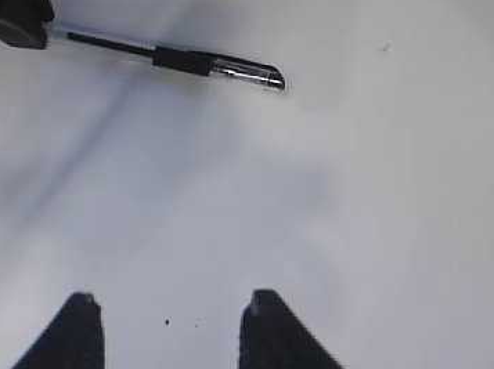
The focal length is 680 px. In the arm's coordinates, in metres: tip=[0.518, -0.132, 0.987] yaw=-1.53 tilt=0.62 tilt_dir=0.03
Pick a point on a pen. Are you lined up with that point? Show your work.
Pen: pixel (175, 60)
Spot straight below the gripper: (159, 305)
Error right in the image ≈ 0.009 m
Error up in the image ≈ 0.123 m
Image right, in the arm's axes = (cos(yaw), sin(yaw)) = (cos(-1.53), sin(-1.53)) = (0.041, -0.999)
Image up, in the arm's axes = (-sin(yaw), cos(yaw)) = (0.999, 0.041)
Move = error right × image right + error up × image up = 0.009 × (0.041, -0.999) + 0.123 × (0.999, 0.041) = (0.123, -0.004) m
New position = tip + move = (0.518, -0.132) + (0.123, -0.004) = (0.641, -0.136) m
Length of the move = √(0.123² + (-0.004)²) = 0.123 m
Lined up (within 0.02 m)? 0.123 ≥ 0.02, so no
